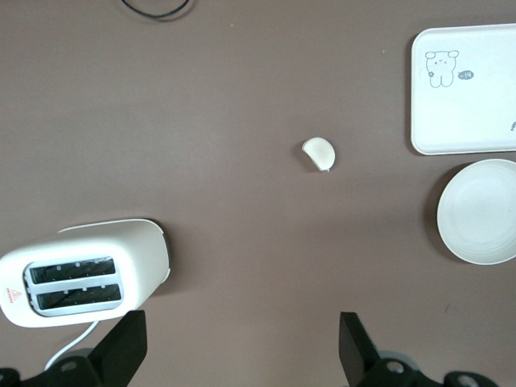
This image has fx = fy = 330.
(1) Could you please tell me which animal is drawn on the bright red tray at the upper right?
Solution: The tray is actually white rather than red, and the drawing on it looks like a simple bear or dog.
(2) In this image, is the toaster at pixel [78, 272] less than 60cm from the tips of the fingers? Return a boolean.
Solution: true
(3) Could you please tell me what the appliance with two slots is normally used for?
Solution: It is normally used for toasting slices of bread.
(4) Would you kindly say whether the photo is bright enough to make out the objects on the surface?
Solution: Yes, the lighting is bright enough to see the objects clearly, with soft shadows beside them.
